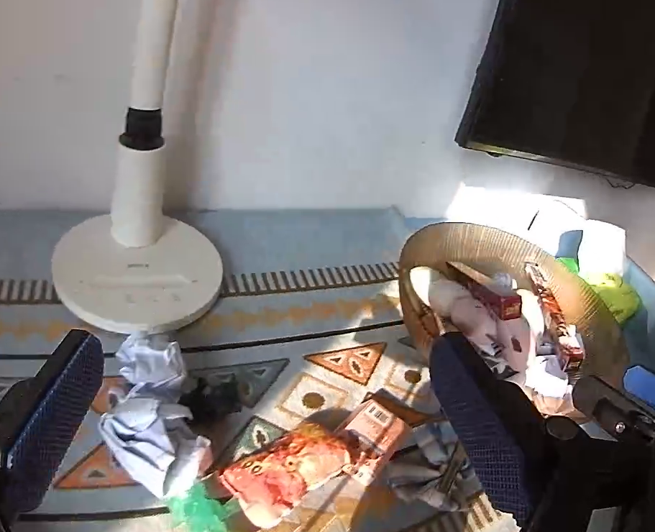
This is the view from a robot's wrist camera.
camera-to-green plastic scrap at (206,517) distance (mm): 220
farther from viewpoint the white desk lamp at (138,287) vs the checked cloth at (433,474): white desk lamp
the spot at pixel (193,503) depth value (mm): 223
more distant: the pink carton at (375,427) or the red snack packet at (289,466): pink carton
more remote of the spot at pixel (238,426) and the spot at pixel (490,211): spot at pixel (490,211)
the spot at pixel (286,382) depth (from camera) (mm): 340
